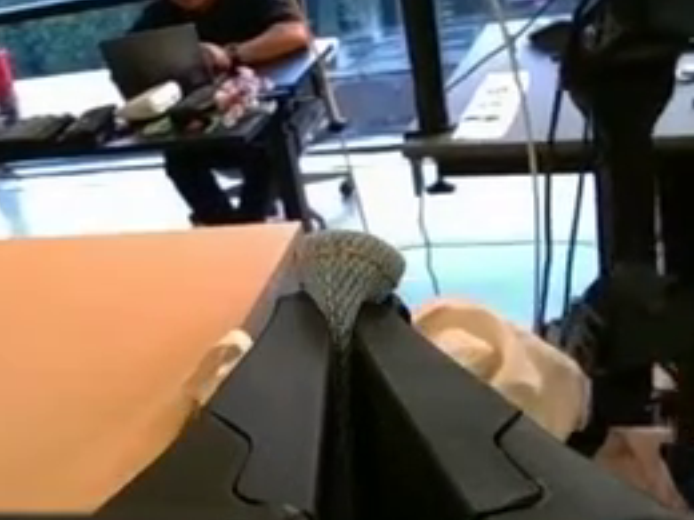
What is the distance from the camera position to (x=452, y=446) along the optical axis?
2.82 inches

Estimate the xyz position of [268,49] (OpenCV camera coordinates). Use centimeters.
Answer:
(-24.1, -63.6, 255.8)

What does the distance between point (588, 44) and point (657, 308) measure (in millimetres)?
216

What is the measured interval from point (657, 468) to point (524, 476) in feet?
2.446

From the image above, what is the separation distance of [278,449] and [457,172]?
1.200 meters

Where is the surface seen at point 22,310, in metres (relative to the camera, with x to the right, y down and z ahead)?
(-0.514, 0.080, 1.331)

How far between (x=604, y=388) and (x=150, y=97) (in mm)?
1789

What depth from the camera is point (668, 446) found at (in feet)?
2.517

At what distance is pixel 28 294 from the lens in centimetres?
137.5

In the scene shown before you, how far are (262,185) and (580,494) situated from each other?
7.695 feet

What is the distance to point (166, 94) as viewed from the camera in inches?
91.96

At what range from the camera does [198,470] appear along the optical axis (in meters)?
0.064

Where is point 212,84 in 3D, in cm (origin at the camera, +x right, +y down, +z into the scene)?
(-38.6, -50.0, 240.0)

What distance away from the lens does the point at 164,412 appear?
104.6cm

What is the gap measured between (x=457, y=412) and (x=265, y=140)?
7.436 ft

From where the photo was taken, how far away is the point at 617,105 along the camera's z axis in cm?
69.5

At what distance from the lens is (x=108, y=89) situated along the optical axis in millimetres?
2591

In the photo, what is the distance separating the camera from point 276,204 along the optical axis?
2404 millimetres
